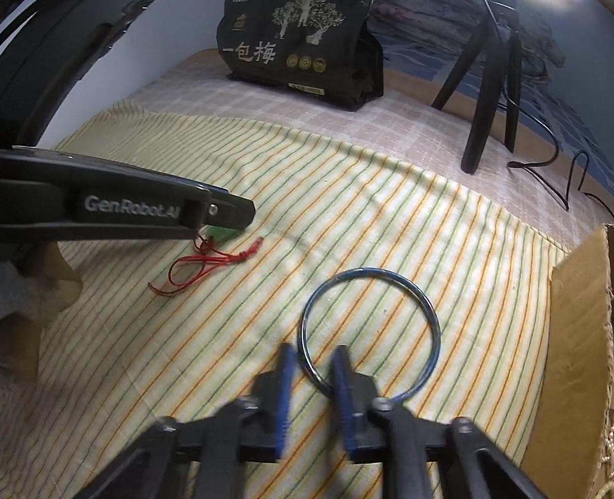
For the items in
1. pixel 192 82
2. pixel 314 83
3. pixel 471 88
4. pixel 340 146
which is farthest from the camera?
pixel 471 88

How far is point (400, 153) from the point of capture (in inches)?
8.05

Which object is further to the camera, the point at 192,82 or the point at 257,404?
the point at 192,82

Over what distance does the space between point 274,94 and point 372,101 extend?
111 millimetres

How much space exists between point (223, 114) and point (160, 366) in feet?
0.82

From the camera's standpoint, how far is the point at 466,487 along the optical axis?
0.03 meters

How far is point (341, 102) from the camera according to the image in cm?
25.5

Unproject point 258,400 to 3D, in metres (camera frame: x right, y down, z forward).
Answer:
(-0.015, 0.046, 0.073)

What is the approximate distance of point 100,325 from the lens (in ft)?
0.41

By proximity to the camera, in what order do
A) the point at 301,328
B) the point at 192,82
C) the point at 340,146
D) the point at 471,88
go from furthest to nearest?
the point at 471,88 → the point at 192,82 → the point at 340,146 → the point at 301,328

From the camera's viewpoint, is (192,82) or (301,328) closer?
(301,328)

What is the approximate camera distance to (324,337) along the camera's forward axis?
12.0cm

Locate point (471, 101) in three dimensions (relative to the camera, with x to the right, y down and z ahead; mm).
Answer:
(236, -226, 298)

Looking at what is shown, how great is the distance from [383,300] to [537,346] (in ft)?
0.34

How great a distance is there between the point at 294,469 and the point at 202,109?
0.34m

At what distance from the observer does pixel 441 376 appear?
0.347 ft

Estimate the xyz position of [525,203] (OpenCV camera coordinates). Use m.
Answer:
(0.192, -0.048, 0.179)

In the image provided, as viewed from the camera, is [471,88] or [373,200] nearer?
[373,200]

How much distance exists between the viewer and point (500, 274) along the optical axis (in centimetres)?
13.5

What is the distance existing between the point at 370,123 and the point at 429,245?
14.8 cm

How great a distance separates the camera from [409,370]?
109 mm

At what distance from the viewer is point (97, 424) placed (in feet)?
0.30

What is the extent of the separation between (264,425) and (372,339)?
0.07 m
